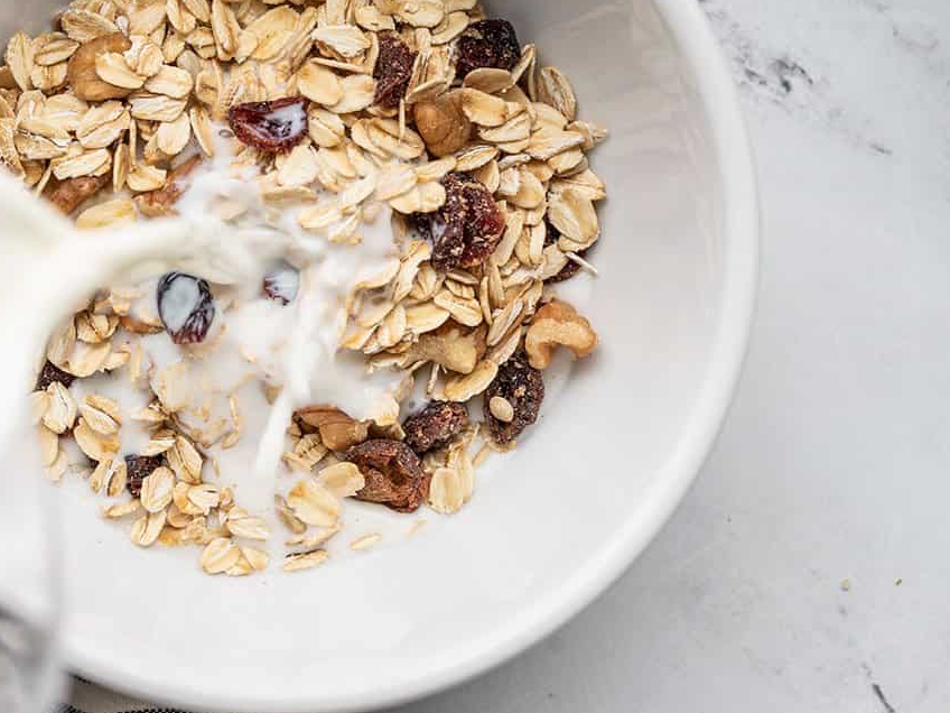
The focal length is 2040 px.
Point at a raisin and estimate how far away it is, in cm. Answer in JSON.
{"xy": [463, 223], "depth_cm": 35.8}
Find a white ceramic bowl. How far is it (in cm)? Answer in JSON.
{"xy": [642, 243], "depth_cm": 36.0}
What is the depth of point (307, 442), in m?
0.37
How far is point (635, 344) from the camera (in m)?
0.36
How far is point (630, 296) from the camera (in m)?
0.36
